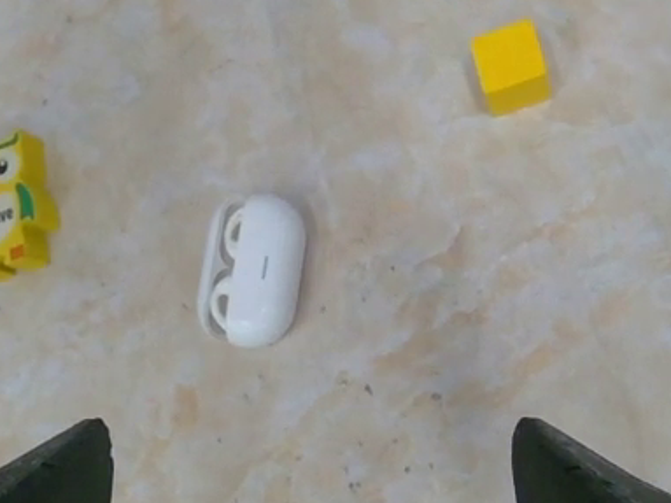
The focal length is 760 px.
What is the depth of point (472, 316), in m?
0.315
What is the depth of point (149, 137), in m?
0.378
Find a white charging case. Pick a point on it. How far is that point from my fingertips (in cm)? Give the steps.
Where the fingertips would meet: at (311, 434), depth ~ 14.9 cm
White charging case: at (256, 232), depth ~ 32.5 cm
Forward = object depth - fingertip depth = 32.5 - 14.9 = 17.6 cm
Right of the fingertips ~ -2.8 cm
Down from the fingertips ~ -6.2 cm
Total distance = sqrt(forward**2 + right**2 + down**2) = sqrt(17.6**2 + (-2.8)**2 + (-6.2)**2) = 18.9 cm
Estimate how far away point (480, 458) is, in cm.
30.7
